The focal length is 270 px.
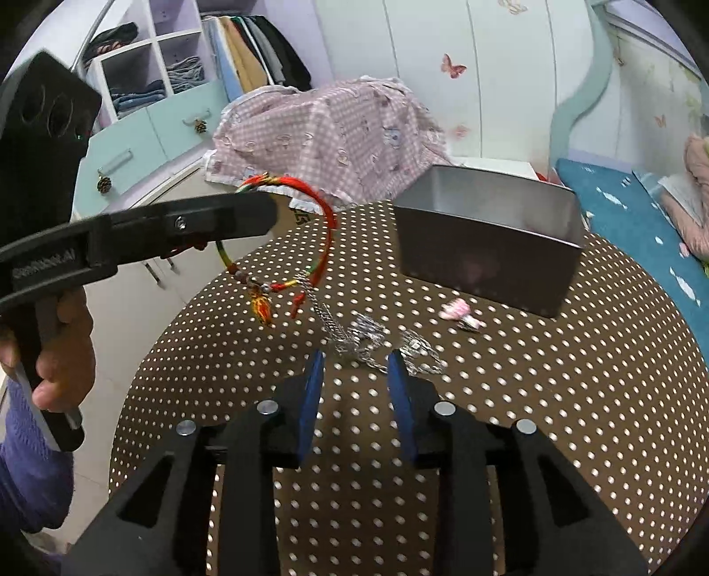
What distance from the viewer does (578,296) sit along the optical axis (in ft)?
0.569

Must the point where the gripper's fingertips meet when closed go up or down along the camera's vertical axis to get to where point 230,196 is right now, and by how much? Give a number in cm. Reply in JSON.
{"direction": "up", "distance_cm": 7.2}

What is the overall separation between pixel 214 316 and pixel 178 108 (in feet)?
3.075

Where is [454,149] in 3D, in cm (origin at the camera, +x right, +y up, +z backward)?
(52.7, 73.0, -123.3)

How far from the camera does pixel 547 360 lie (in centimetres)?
14.7

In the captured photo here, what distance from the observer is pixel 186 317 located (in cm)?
26.2

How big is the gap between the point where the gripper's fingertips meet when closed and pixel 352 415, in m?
0.050

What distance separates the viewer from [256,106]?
882mm

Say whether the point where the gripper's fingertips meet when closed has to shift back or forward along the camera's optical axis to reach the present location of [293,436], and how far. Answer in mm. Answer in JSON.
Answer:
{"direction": "back", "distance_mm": 62}

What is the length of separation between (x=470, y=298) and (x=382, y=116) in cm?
94.9

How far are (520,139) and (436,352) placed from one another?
4.619 feet

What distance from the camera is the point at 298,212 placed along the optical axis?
98.9 cm

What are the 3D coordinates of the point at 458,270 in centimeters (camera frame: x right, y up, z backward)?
(7.9, 1.4, -19.7)

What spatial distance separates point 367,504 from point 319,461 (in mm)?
39

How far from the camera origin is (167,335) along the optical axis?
24.8 cm

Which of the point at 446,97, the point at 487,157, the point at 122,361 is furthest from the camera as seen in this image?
the point at 487,157

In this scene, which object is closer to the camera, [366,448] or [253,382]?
[366,448]

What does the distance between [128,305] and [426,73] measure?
1.546 meters

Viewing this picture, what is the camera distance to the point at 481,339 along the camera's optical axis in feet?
0.572

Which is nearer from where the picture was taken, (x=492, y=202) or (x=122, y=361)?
(x=492, y=202)

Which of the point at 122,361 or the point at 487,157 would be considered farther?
the point at 487,157

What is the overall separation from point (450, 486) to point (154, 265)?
0.905 m

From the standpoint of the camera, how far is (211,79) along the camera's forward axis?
0.773 m

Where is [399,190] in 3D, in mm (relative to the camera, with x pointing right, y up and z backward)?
(187, 404, -1061)

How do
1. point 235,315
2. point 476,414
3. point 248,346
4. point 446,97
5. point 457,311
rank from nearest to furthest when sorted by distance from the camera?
point 476,414, point 457,311, point 248,346, point 235,315, point 446,97

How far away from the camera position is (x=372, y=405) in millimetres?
160

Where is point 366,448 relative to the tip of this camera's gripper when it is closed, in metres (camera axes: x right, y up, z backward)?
(0.006, -0.056, -0.011)
